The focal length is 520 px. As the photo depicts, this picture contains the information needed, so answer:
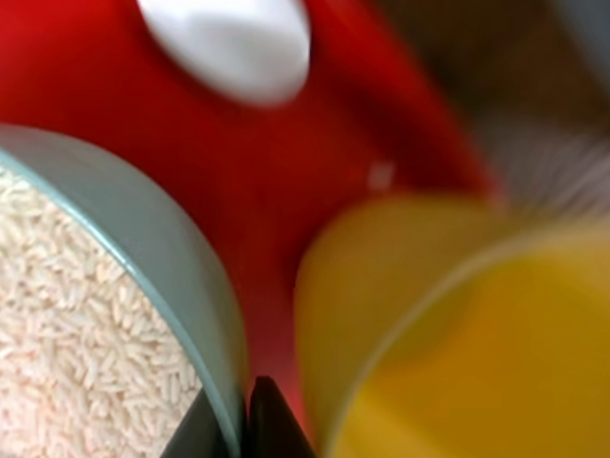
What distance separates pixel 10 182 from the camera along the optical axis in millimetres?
111

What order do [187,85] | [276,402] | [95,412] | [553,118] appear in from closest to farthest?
[276,402], [95,412], [187,85], [553,118]

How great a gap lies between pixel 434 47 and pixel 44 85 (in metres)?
0.11

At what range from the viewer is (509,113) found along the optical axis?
155 mm

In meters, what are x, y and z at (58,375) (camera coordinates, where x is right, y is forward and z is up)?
(-0.058, 0.116, -0.034)

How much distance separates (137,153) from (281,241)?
4.8 cm

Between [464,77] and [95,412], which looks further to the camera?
[464,77]

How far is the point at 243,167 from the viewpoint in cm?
14.5

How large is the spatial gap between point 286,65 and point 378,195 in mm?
45

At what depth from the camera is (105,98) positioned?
0.14 meters

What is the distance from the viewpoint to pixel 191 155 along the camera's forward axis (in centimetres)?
14.2

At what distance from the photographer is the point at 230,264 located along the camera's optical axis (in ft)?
0.49

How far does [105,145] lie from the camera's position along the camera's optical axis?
0.452 ft

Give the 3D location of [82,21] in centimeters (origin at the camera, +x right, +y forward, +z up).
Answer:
(-5.8, 12.9, 5.4)

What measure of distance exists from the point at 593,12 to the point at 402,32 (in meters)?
0.05

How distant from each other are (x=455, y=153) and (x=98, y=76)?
0.10 meters

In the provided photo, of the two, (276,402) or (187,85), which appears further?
(187,85)

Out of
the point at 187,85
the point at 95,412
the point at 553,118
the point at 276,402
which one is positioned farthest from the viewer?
the point at 553,118

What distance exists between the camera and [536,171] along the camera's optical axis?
160 millimetres

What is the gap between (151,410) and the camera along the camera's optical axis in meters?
0.12

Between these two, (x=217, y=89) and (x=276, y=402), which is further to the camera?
(x=217, y=89)

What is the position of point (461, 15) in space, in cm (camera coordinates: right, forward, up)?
(4.2, 14.6, 5.8)
